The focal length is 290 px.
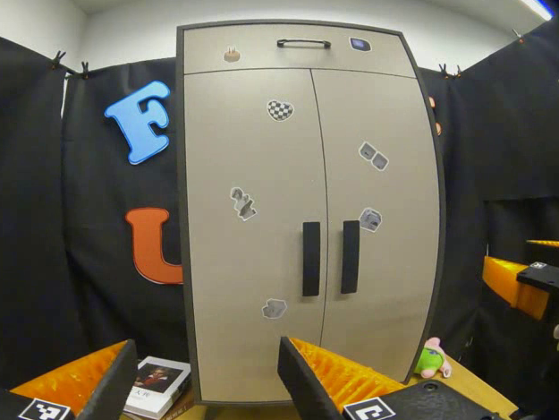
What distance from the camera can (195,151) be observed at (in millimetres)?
492

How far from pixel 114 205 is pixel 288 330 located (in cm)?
73.8

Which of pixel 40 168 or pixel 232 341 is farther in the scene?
pixel 40 168

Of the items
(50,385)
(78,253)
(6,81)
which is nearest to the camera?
(50,385)

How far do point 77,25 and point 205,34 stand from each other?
1.094 meters

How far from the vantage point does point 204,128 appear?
1.622ft

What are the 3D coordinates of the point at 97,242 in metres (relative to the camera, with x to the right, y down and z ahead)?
(-0.623, 0.125, 0.834)

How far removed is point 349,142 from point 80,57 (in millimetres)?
1250

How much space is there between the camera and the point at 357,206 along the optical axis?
20.62 inches

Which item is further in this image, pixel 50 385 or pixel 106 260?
pixel 106 260

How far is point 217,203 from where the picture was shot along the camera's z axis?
499 millimetres

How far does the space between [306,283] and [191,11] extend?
55.83 inches

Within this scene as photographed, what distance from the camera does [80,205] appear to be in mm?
820

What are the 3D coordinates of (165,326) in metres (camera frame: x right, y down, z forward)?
(-0.391, 0.476, 0.882)

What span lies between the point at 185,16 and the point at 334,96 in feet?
3.507

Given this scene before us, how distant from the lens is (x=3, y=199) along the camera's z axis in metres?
0.525

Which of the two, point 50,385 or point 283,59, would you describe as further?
point 283,59

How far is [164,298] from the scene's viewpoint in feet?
2.904

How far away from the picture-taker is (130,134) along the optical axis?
34.39 inches

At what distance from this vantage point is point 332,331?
1.733 feet

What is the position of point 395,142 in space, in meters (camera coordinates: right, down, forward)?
(0.237, -0.149, 0.525)

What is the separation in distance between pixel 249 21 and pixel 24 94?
2.460ft

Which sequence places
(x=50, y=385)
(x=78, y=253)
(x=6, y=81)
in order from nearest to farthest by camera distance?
(x=50, y=385), (x=6, y=81), (x=78, y=253)
